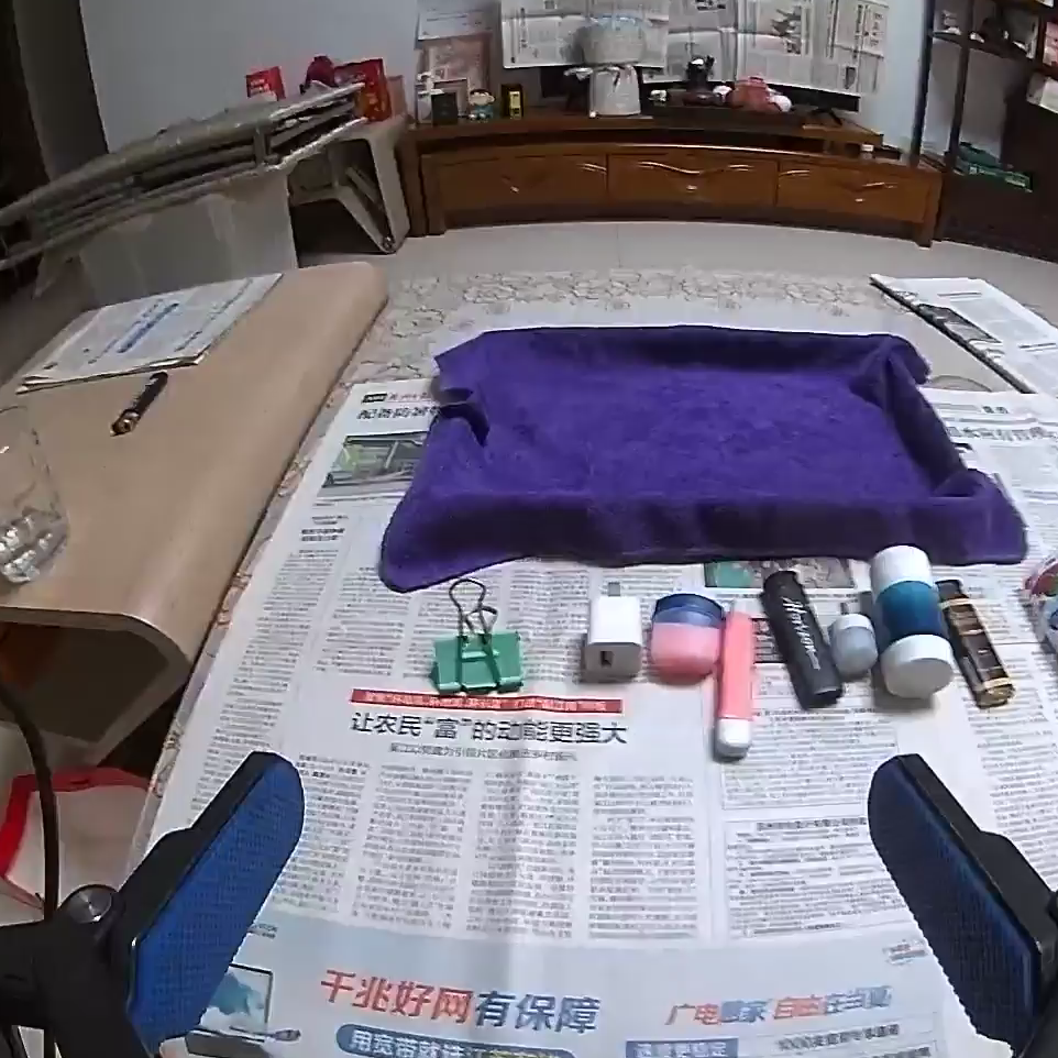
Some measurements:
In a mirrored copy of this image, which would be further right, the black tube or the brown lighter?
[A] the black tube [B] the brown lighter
[A]
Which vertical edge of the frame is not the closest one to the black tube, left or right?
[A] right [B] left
[B]
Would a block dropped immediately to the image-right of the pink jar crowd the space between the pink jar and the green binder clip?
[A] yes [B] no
[B]
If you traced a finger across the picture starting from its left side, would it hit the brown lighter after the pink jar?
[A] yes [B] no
[A]
